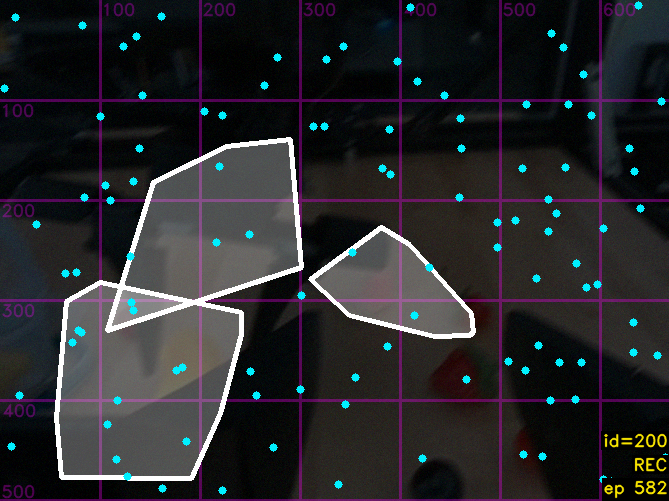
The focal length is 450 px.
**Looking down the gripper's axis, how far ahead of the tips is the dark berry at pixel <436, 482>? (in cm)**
about 6.8 centimetres

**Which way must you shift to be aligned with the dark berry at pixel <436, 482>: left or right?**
right

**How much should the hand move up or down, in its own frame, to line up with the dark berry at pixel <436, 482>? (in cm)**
down 12.0 centimetres

